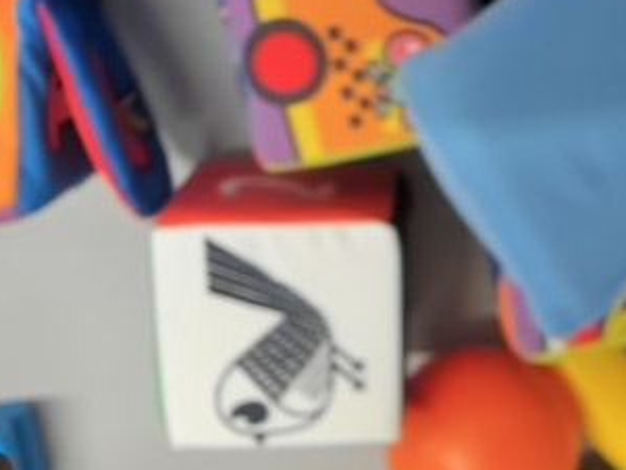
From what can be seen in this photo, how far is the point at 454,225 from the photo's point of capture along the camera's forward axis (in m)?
0.40

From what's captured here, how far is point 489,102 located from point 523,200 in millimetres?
28

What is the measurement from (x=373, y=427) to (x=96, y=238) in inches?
5.54

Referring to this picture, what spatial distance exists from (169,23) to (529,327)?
0.569 feet

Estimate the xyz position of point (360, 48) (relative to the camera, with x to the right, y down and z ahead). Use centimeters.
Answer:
(1.4, -5.6, 31.3)

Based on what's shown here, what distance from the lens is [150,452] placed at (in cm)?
44.9

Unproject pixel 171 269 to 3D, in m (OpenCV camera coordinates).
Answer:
(-0.044, 0.011, 0.342)

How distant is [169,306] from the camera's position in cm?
34.6

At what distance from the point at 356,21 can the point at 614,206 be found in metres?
0.09

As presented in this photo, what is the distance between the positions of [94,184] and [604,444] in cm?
21.9

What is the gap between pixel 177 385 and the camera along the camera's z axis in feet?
1.16

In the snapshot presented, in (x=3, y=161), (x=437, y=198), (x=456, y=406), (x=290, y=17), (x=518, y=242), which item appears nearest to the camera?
(x=518, y=242)

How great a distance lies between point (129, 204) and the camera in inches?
13.40

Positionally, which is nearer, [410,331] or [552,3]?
[552,3]

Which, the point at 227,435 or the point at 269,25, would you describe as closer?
the point at 269,25

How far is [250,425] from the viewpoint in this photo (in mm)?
355

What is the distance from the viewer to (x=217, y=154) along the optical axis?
0.41m

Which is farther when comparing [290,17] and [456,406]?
[456,406]

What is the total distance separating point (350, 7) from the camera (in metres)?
0.31

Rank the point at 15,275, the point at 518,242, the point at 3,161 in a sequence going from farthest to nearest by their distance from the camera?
the point at 15,275 → the point at 3,161 → the point at 518,242

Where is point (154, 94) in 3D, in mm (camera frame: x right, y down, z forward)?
(-58, -53, 404)

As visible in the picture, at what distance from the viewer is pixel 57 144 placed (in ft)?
1.15

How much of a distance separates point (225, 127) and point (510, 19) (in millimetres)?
172
